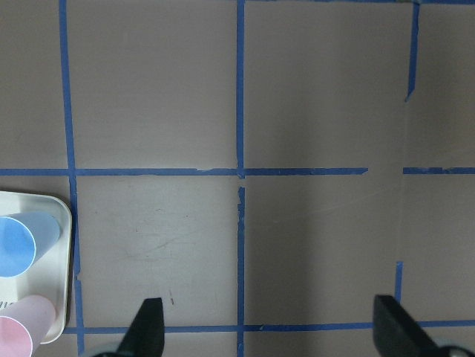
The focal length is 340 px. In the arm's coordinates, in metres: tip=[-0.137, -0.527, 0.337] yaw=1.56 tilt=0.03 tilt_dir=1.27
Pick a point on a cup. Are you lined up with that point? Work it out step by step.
Cup: pixel (35, 234)
Spot straight below the gripper: (241, 192)
Offset right in the image ≈ -0.258 m
Offset up in the image ≈ -0.037 m
Image right, in the arm's axes = (cos(yaw), sin(yaw)) = (cos(1.56), sin(1.56)) = (0.011, 1.000)
Image up, in the arm's axes = (-sin(yaw), cos(yaw)) = (-1.000, 0.011)
Move = offset right × image right + offset up × image up = -0.258 × (0.011, 1.000) + (-0.037) × (-1.000, 0.011) = (0.034, -0.258) m
Target = tip + move = (-0.137, -0.527) + (0.034, -0.258) = (-0.103, -0.785) m
Distance to move = √(0.034² + (-0.258)²) = 0.260 m
Lined up (within 0.02 m)? 0.260 ≥ 0.02, so no
